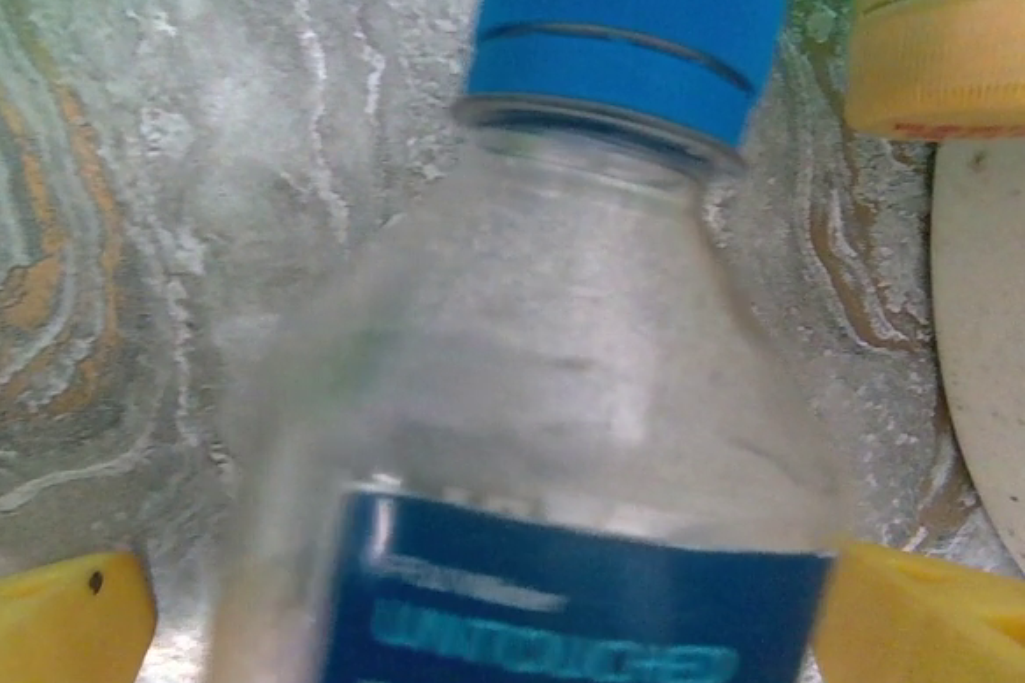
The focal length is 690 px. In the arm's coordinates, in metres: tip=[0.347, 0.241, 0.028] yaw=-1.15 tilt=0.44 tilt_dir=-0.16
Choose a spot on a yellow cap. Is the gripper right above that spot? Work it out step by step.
Yellow cap: pixel (938, 57)
Where the gripper would land: (453, 546)
Error right in the image ≈ 0.041 m
Error up in the image ≈ 0.062 m
Image right, in the arm's axes = (cos(yaw), sin(yaw)) = (cos(-1.15), sin(-1.15)) = (0.408, -0.913)
Image up, in the arm's axes = (-sin(yaw), cos(yaw)) = (0.913, 0.408)
Move = error right * image right + error up * image up = 0.041 * (0.408, -0.913) + 0.062 * (0.913, 0.408) = (0.073, -0.012) m
New position = tip + move = (0.347, 0.241) + (0.073, -0.012) = (0.420, 0.229) m
Distance to move = sqrt(0.073^2 + (-0.012)^2) = 0.074 m
Lined up (within 0.02 m)? 0.074 >= 0.02, so no
